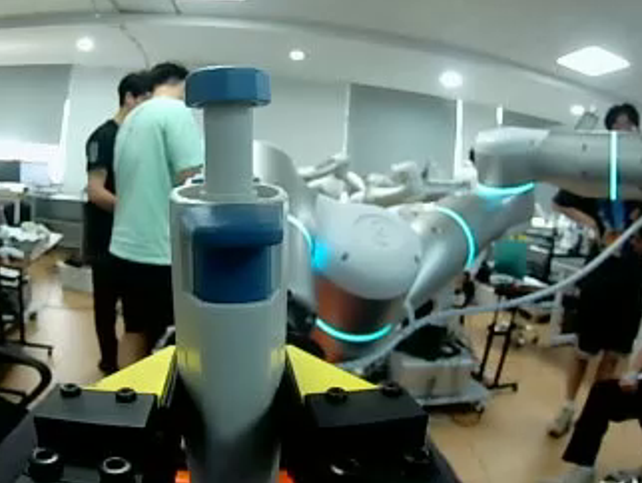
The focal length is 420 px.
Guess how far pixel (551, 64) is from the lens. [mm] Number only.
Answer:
3809
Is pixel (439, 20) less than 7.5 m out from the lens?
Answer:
Yes.
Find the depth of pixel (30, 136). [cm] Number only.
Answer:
459.7
